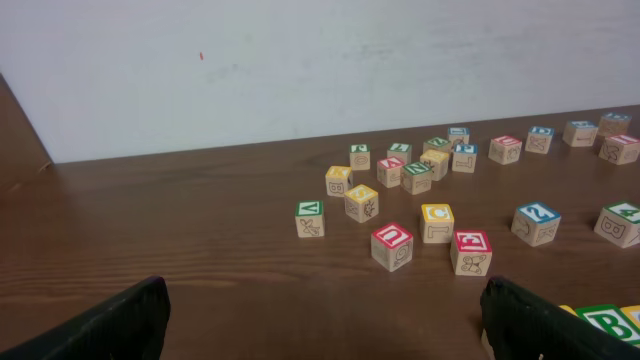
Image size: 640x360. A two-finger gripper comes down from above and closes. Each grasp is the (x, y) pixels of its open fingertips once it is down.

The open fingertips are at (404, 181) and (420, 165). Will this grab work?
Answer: No

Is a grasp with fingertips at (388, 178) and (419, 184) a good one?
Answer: No

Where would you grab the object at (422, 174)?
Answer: [[373, 176], [436, 185]]

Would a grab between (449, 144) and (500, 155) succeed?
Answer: No

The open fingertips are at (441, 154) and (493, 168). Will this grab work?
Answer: Yes

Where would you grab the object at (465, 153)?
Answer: [[445, 162], [482, 165]]

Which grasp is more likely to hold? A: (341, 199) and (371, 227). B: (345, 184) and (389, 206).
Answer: A

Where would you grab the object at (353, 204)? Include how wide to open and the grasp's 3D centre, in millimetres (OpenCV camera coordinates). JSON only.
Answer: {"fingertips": [[332, 204], [393, 215]], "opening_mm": 78, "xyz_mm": [47, 35, 395]}

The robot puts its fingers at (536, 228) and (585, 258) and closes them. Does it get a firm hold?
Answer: No

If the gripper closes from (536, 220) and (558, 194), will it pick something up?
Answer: No

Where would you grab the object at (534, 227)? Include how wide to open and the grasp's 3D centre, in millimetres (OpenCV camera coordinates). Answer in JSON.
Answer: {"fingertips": [[510, 214], [555, 249]], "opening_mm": 59, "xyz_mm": [216, 52, 334]}

